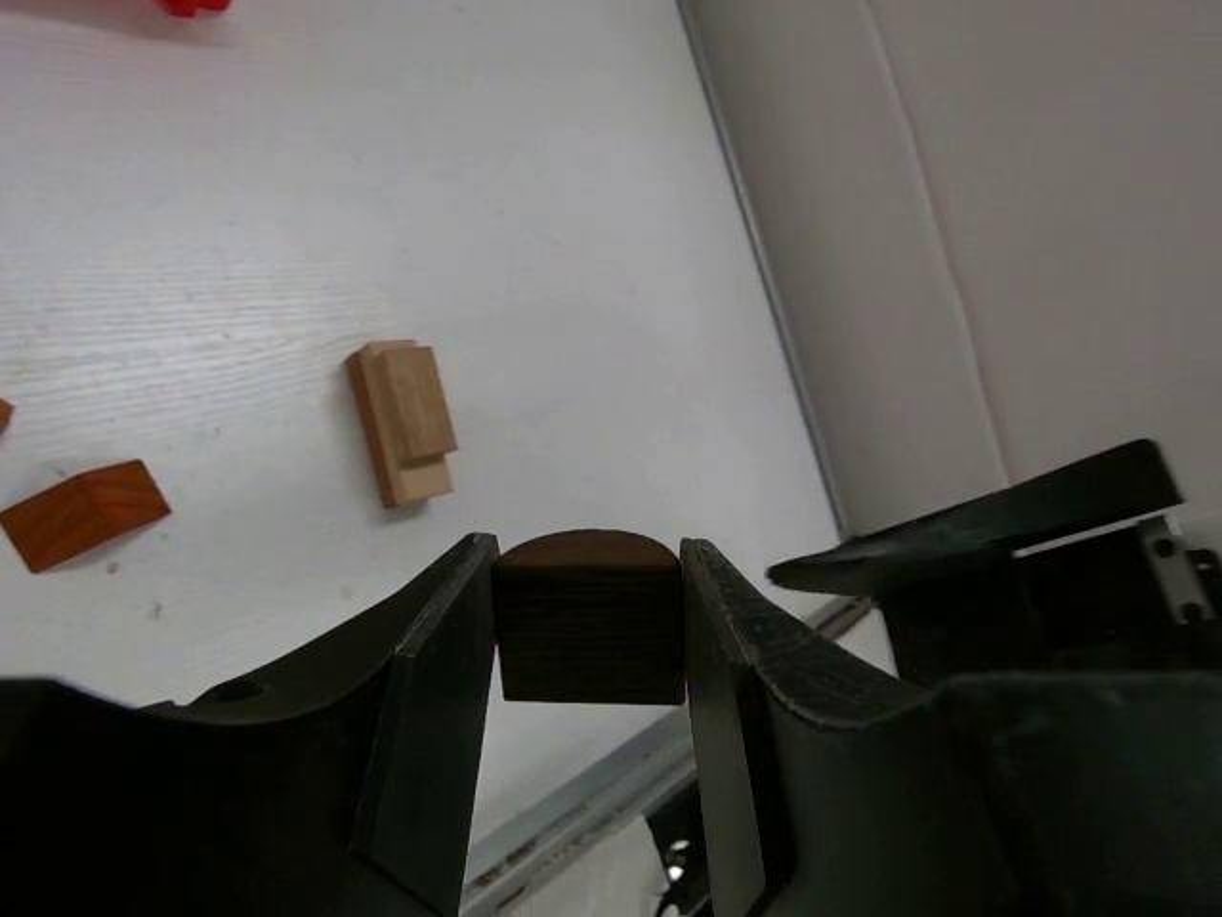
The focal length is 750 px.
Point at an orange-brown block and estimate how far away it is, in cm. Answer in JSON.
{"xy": [100, 505], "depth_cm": 30.9}
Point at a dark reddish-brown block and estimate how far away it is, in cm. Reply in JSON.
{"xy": [587, 602], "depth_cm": 13.5}
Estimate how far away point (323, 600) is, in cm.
39.1
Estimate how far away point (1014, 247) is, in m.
0.615
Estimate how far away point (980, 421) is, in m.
0.666
